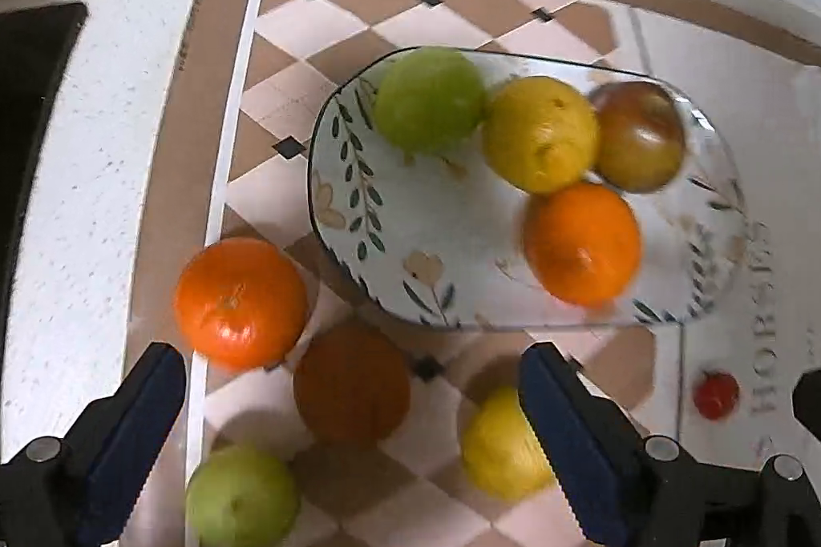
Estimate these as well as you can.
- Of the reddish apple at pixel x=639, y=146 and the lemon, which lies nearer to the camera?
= lemon
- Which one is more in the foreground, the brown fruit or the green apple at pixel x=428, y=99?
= brown fruit
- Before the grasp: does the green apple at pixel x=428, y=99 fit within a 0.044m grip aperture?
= Nope.
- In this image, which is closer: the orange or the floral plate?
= orange
